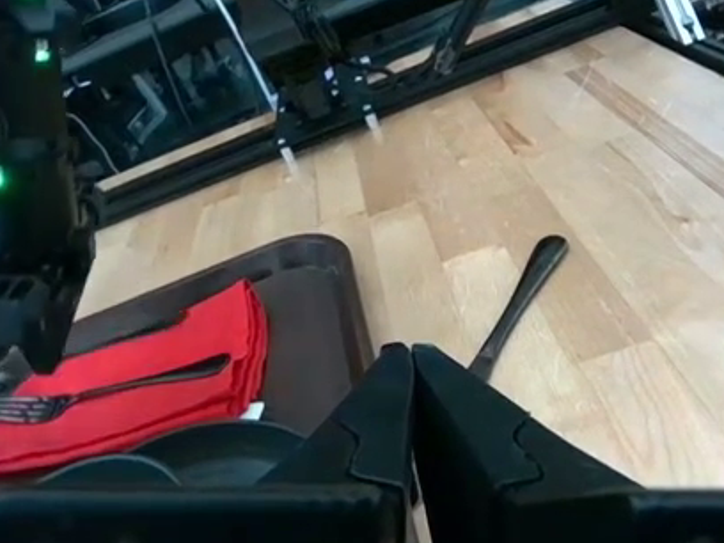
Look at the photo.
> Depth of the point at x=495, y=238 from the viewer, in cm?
43.5 cm
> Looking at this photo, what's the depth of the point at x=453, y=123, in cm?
61.7 cm
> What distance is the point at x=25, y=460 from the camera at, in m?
0.406 m
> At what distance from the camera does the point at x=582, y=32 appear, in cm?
66.7 cm
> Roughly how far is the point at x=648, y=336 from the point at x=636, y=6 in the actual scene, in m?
0.483 m
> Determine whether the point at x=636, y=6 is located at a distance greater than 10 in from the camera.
yes
